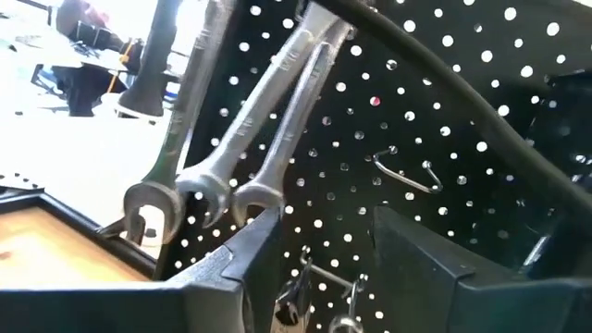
Does going left move the gripper away from the silver wrench seen at (260, 193)?
A: Yes
B: No
B
Toward which side of the frame must the metal hook seen at (437, 189) be moved to get to the silver wrench seen at (260, 193)? Select left or right.
A: left
B: right
A
moving the gripper 2 centimetres forward: do the fingertips end up short of the silver wrench seen at (260, 193)?
A: Yes
B: No
A
is the metal hook seen at (437, 189) closer to the camera than the silver wrench seen at (260, 193) or farther? select one please
A: farther
B: closer
A
